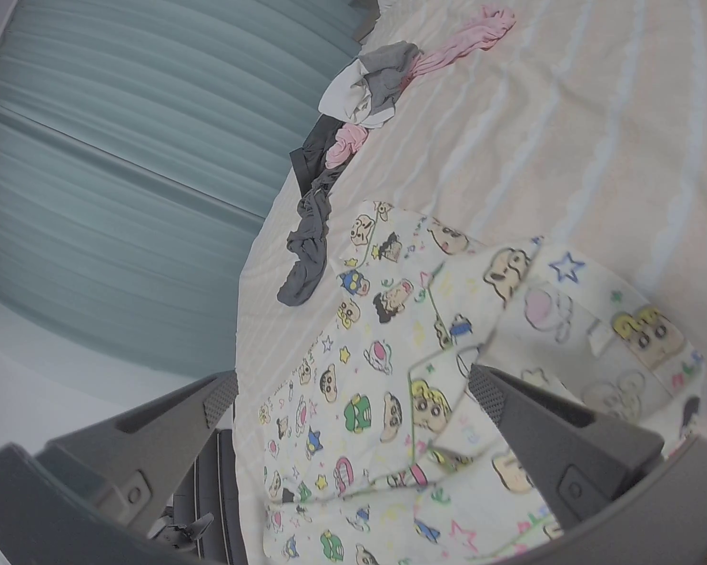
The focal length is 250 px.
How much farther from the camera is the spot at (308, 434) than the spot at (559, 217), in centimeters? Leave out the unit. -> 20.3
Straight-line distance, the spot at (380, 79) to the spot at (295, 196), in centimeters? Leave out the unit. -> 53.2
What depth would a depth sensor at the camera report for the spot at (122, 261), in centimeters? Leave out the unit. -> 128.4
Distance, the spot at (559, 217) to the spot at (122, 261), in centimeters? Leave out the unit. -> 207.6
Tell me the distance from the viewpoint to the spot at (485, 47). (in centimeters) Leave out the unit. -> 24.0
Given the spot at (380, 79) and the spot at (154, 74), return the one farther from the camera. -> spot at (154, 74)
